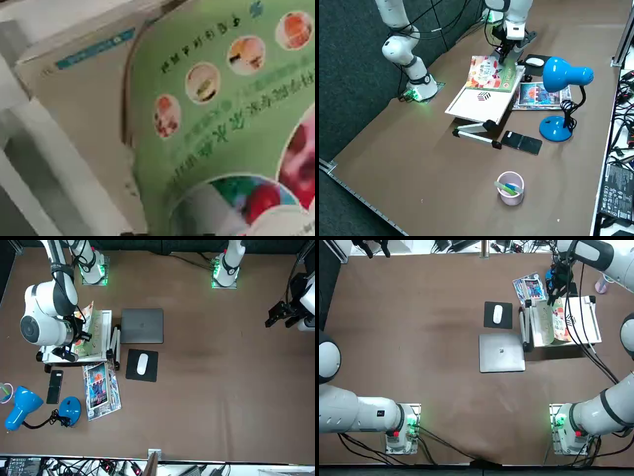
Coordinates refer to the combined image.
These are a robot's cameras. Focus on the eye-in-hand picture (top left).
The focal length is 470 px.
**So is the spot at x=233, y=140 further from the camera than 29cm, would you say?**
Nope.

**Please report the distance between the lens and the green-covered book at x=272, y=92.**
18.4cm.

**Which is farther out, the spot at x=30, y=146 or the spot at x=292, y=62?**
The spot at x=30, y=146.

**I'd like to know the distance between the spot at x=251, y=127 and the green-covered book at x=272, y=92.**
1.6cm.

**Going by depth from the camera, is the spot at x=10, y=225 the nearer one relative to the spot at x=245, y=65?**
Nope.

